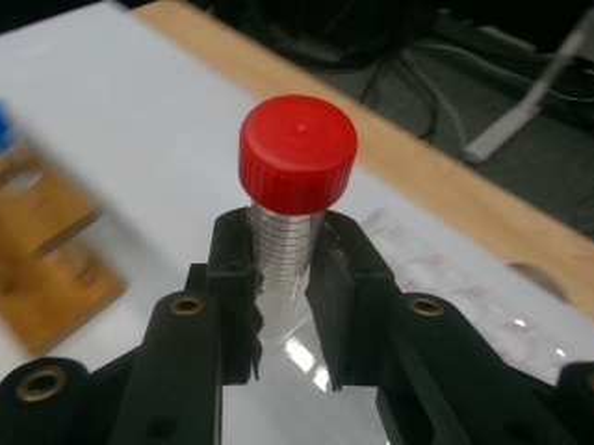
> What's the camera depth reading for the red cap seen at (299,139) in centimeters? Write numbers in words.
Six centimetres.
